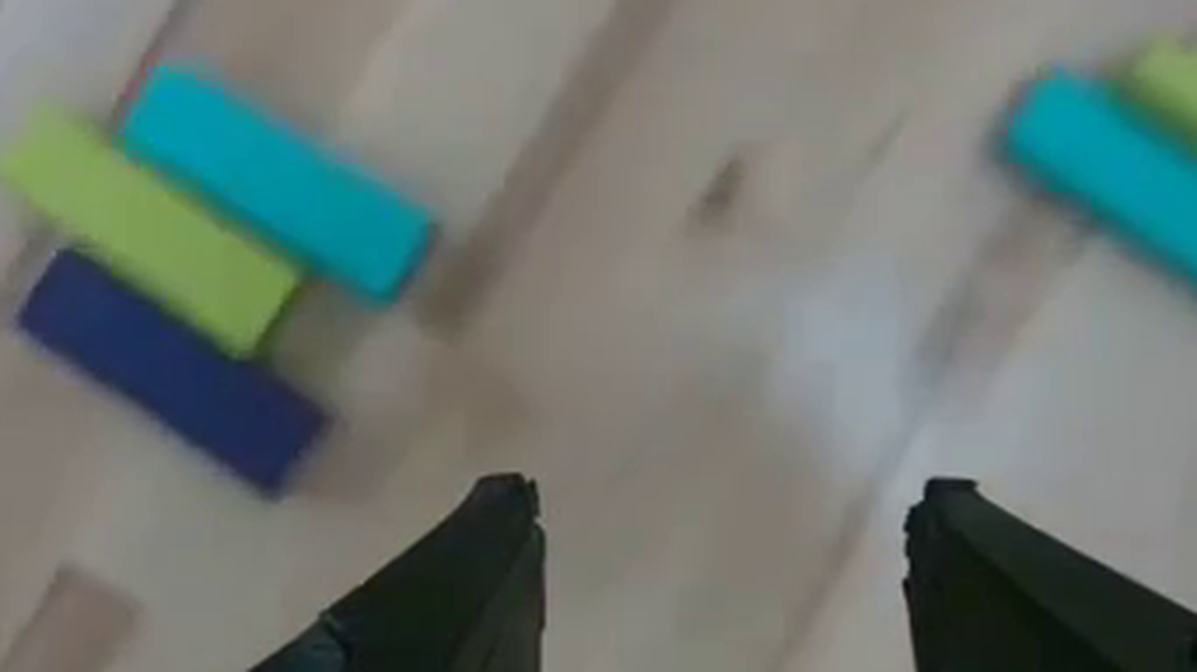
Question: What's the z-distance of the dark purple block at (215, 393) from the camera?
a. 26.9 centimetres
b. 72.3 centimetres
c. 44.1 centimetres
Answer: a.

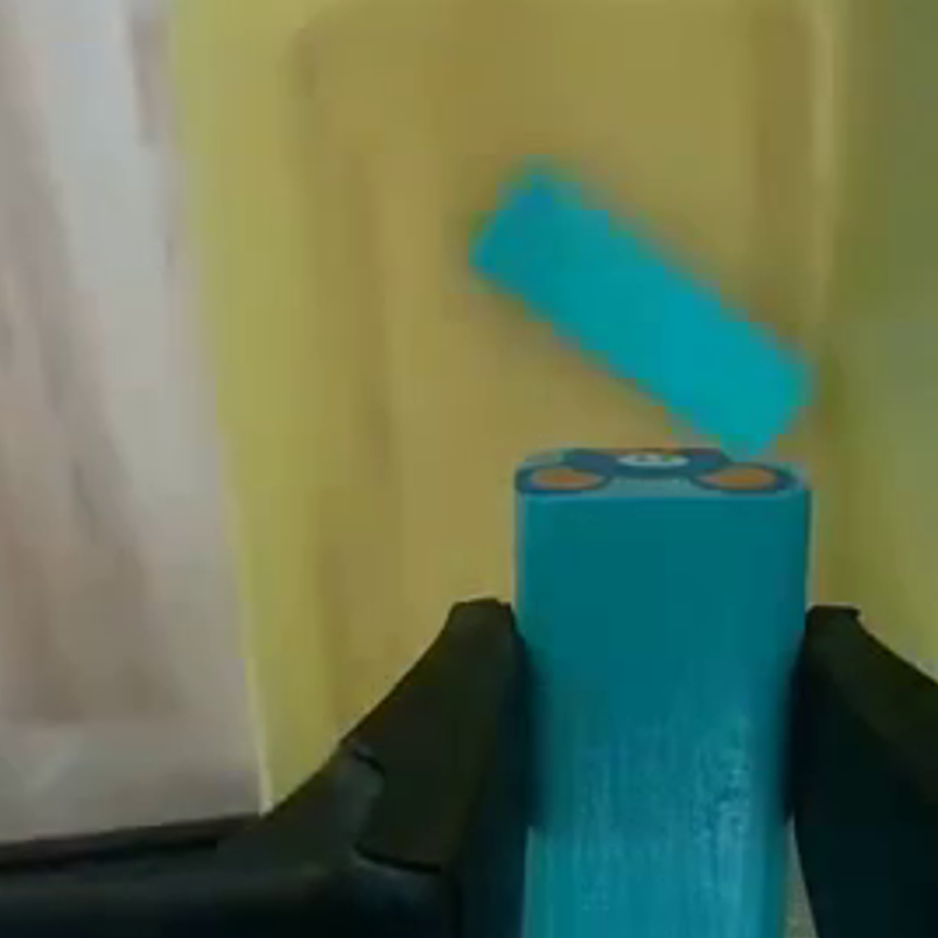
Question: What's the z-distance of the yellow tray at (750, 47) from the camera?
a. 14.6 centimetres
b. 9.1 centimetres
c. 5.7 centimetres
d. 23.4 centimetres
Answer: d.

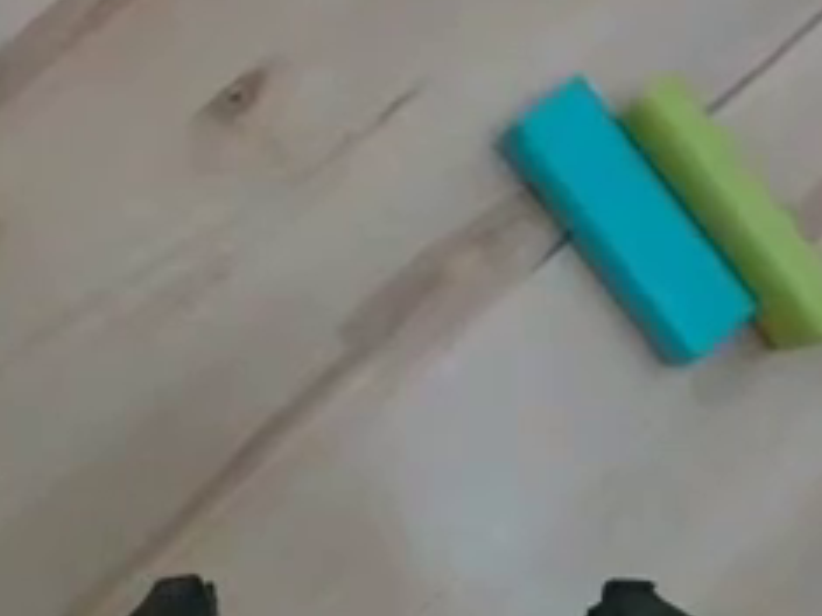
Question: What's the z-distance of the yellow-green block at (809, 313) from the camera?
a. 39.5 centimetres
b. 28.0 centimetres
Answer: b.

